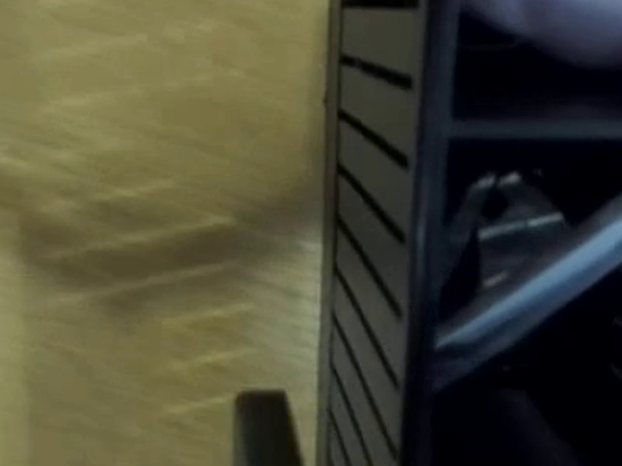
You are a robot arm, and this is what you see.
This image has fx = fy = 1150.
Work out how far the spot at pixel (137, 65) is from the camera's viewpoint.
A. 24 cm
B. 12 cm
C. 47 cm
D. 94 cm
A
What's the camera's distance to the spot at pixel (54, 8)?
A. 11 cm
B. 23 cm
B
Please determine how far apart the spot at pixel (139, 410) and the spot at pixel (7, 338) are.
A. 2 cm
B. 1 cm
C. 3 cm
C
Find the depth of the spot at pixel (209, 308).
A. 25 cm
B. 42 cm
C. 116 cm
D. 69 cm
A
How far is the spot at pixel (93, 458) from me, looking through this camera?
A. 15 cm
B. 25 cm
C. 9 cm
B
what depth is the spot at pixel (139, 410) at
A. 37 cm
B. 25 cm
B
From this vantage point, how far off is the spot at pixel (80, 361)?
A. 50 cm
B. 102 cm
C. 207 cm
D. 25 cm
D
